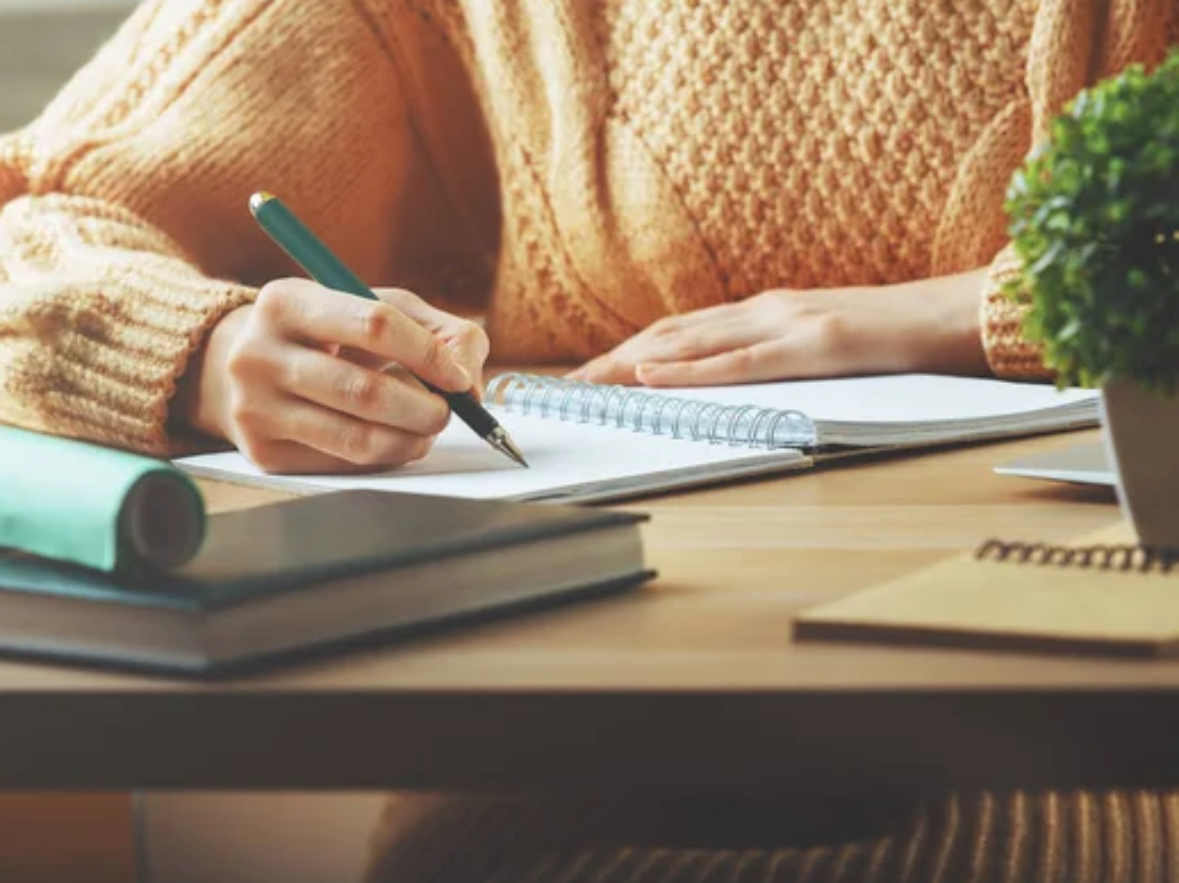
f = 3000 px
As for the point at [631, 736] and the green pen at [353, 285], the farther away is the green pen at [353, 285].
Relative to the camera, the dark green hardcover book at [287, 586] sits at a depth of 78.4 cm.
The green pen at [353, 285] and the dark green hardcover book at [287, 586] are 31.9 cm apart.
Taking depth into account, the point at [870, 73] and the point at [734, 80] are 7.0 cm apart.
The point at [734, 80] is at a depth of 147.8 cm.
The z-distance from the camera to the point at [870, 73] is 144.7 cm.
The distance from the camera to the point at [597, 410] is 113.2 cm.
